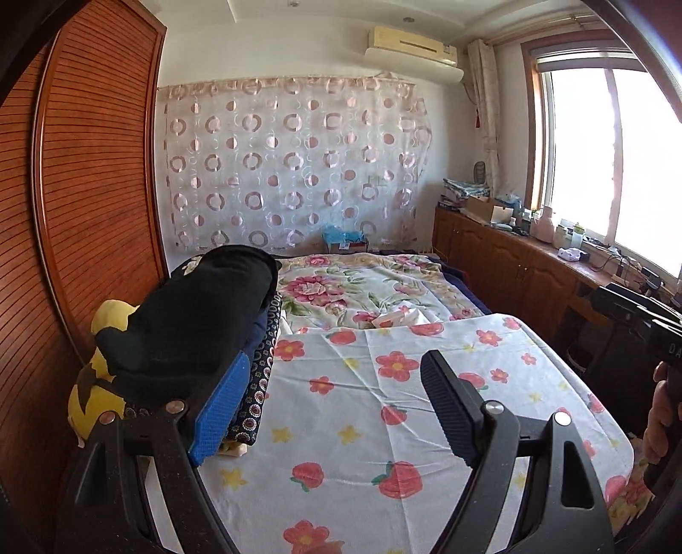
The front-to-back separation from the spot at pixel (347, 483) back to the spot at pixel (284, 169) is 166.3 cm.
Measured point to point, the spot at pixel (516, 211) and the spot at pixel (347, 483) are 206.9 cm apart.
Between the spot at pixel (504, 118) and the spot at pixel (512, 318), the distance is 208.2 cm.
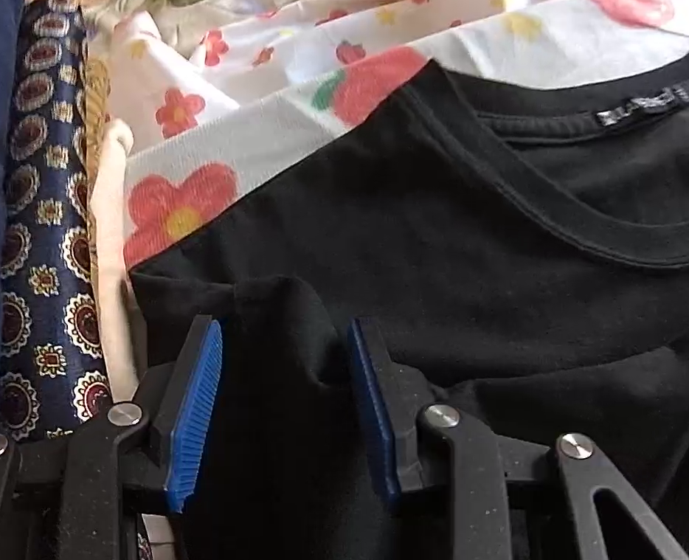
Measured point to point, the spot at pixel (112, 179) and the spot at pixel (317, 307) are 9.7 cm apart.
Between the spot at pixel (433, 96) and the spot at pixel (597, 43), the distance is 9.8 cm.
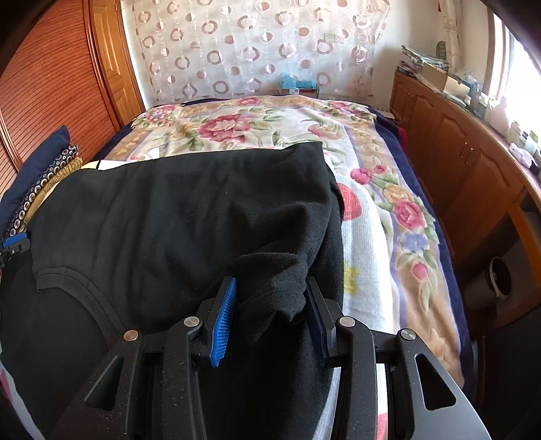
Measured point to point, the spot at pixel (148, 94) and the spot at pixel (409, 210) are 246.7 cm apart.
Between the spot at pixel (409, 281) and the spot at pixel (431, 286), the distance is 7.0 cm.
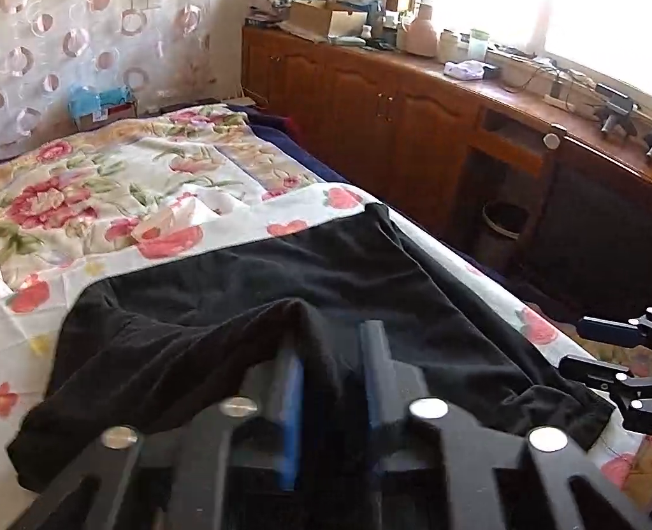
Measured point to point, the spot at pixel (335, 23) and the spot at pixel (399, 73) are 45.2 cm apart.
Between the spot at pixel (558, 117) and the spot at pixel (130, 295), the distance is 133.1 cm.
